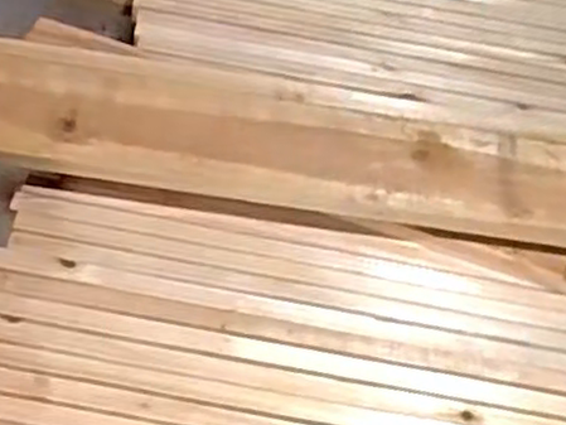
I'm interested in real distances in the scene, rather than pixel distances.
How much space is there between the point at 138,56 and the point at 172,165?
0.12m

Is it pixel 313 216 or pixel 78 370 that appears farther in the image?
pixel 313 216

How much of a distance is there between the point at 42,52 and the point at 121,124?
0.08m

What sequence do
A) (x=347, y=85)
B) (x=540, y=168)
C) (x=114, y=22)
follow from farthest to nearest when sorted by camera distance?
(x=114, y=22) → (x=347, y=85) → (x=540, y=168)

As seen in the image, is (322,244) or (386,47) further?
(386,47)

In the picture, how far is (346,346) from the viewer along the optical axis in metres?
0.54

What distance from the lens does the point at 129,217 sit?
0.58 metres

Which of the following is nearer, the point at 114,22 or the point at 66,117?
the point at 66,117

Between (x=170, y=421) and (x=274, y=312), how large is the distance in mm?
92

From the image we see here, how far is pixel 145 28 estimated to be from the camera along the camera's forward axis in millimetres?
669

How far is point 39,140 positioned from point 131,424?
178mm

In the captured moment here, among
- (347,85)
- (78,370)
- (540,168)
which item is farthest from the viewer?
(347,85)

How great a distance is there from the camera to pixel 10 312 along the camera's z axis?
531 mm

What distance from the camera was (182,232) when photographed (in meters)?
0.57

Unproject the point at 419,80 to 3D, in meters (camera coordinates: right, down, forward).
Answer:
(0.102, -0.099, 0.672)

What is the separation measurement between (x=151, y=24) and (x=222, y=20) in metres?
0.05

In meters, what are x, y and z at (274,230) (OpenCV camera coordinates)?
(-0.006, 0.011, 0.583)

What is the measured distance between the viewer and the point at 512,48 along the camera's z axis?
2.297ft

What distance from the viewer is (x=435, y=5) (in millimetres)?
719

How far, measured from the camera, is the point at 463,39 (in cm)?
69.8

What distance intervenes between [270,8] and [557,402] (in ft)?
1.20

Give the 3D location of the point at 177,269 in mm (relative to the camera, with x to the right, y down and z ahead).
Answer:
(-65, 35, 560)

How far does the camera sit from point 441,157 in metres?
0.57
